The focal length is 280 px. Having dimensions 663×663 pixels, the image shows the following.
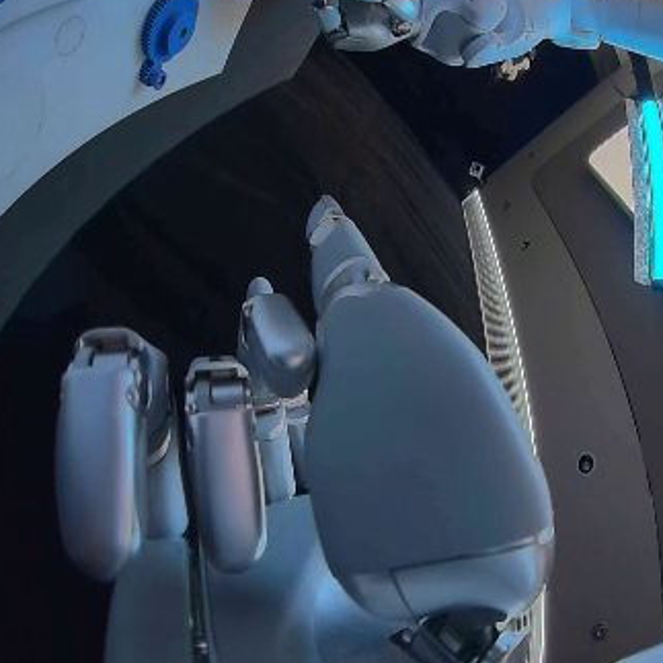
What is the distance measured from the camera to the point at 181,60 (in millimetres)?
222

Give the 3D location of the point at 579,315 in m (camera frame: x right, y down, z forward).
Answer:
(1.465, -0.076, 1.238)

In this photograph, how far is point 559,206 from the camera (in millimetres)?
1588

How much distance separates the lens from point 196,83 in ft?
0.961

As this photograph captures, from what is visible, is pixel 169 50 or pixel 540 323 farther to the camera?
pixel 540 323

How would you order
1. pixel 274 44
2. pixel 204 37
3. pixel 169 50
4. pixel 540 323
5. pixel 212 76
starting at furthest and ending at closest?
1. pixel 540 323
2. pixel 274 44
3. pixel 212 76
4. pixel 204 37
5. pixel 169 50

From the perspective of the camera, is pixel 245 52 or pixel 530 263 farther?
pixel 530 263

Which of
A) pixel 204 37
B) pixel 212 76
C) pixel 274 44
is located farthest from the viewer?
pixel 274 44

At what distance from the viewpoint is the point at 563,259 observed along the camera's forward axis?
56.75 inches

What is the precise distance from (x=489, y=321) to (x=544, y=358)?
0.484 m

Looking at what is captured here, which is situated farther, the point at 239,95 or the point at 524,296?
the point at 524,296

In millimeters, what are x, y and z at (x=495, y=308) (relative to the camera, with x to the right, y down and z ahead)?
(1179, -130, 1778)

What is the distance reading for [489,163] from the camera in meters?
2.281

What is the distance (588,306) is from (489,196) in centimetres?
144.8

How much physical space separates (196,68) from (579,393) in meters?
1.790

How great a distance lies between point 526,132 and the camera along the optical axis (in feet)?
6.713

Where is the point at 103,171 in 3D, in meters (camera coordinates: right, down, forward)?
(-0.254, -0.142, 0.227)

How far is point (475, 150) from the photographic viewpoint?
88.27 inches

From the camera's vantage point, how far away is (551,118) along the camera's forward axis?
6.127 ft

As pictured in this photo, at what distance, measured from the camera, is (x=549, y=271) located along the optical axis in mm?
1515

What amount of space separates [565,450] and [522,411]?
316 millimetres

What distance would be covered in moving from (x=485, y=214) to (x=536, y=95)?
112.1 cm

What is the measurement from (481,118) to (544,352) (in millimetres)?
1868
